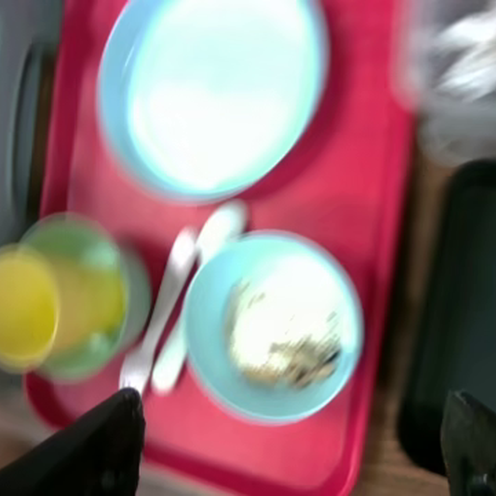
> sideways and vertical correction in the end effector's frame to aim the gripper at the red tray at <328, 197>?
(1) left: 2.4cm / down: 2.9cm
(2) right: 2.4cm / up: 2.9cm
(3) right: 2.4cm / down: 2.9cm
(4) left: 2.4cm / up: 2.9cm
(3) right: 2.4cm / down: 2.9cm
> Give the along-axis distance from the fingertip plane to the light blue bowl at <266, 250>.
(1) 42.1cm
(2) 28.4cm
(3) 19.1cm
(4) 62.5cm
(3) 19.1cm
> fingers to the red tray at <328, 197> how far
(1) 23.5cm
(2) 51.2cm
(1) 23.5cm
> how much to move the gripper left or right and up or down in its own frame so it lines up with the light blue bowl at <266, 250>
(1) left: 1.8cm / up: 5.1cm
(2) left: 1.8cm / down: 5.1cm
(2) left: 1.8cm / down: 5.1cm
